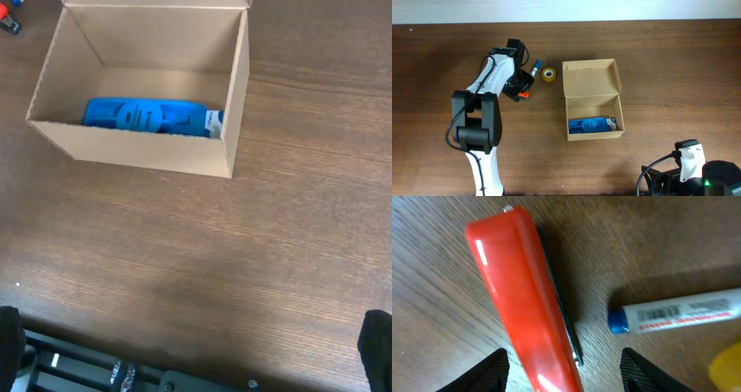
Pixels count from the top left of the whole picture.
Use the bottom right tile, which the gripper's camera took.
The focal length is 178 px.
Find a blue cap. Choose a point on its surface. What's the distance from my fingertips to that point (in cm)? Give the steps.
Where the fingertips would meet: pixel (565, 357), depth ≈ 9.5 cm
Blue cap: pixel (618, 322), depth ≈ 9.3 cm
Ahead = object depth - fingertip depth = 9.3 - 9.5 = -0.2 cm
Right of the fingertips ≈ 2.8 cm
Down from the fingertips ≈ -1.9 cm
Distance = √(ahead² + right² + down²) = √((-0.2)² + 2.8² + (-1.9)²) = 3.4 cm
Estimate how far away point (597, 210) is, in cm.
8.1
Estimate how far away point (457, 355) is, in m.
0.12
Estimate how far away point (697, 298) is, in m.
0.09
